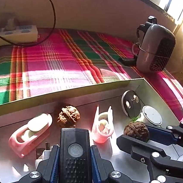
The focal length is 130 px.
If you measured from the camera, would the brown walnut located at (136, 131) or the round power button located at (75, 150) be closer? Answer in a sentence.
Between the brown walnut located at (136, 131) and the round power button located at (75, 150), the one that comes first in depth is the round power button.
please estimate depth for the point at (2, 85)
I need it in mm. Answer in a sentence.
The image puts the point at (2, 85) at a depth of 163 mm.
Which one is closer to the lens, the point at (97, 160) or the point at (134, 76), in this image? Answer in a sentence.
Of the point at (97, 160) and the point at (134, 76), the one in front from the camera's view is the point at (97, 160).
